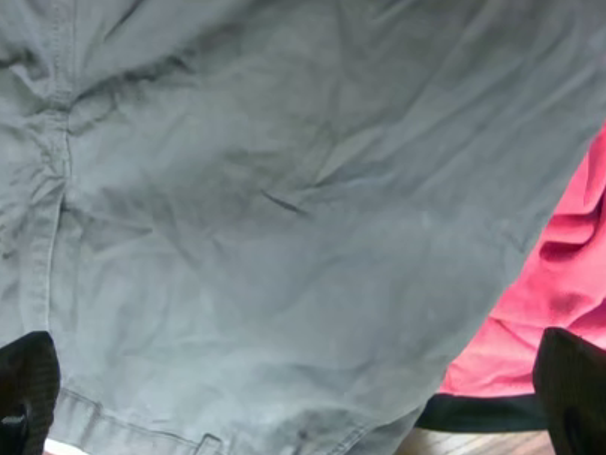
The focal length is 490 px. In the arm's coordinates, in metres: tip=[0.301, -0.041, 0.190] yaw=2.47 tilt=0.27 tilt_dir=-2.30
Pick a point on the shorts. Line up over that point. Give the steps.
Shorts: at (265, 181)
Spot straight below the gripper: (288, 203)
Offset right in the picture ≈ -0.013 m
Offset up in the picture ≈ 0.013 m
Picture right, in the arm's axes = (cos(yaw), sin(yaw)) = (cos(2.47), sin(2.47)) = (-0.783, 0.622)
Picture up, in the arm's axes = (-sin(yaw), cos(yaw)) = (-0.622, -0.783)
Move = offset right × picture right + offset up × picture up = -0.013 × (-0.783, 0.622) + 0.013 × (-0.622, -0.783) = (0.002, -0.018) m
New position = tip + move = (0.301, -0.041) + (0.002, -0.018) = (0.303, -0.059) m
Length of the move = √(0.002² + (-0.018)²) = 0.018 m
Lined up to begin with (within 0.02 m)? 0.018 < 0.02, so yes
